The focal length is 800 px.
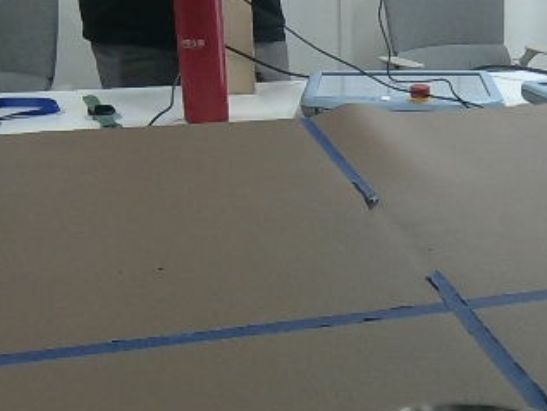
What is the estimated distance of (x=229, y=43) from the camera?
133.3 centimetres

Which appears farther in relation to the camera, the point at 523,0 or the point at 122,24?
the point at 523,0

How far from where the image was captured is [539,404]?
0.31 meters

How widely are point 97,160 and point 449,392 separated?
0.41 metres

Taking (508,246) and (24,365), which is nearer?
(24,365)

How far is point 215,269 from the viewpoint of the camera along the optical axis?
17.87 inches

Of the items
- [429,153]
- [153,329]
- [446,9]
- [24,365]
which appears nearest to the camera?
[24,365]

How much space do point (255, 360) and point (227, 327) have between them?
3.6 centimetres

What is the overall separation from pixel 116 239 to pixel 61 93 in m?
0.94

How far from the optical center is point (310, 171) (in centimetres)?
61.9

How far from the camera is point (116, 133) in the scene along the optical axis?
736 millimetres

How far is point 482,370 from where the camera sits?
34.0 cm

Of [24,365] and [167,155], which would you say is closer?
[24,365]

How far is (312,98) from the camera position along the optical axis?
120.2cm

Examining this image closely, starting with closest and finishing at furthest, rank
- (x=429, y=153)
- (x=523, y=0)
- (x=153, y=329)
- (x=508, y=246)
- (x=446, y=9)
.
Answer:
(x=153, y=329) < (x=508, y=246) < (x=429, y=153) < (x=446, y=9) < (x=523, y=0)

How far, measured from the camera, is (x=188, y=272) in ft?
1.49

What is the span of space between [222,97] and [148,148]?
0.50 m

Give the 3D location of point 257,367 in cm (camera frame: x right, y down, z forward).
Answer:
(-0.7, 7.2, 35.3)

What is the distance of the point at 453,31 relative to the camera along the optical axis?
253.7 cm

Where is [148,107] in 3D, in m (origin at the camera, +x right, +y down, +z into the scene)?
(-0.188, -0.148, 1.285)

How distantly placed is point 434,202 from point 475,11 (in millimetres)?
2168

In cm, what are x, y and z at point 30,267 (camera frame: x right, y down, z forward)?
(-13.5, 3.6, 46.7)

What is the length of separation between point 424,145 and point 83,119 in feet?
2.23
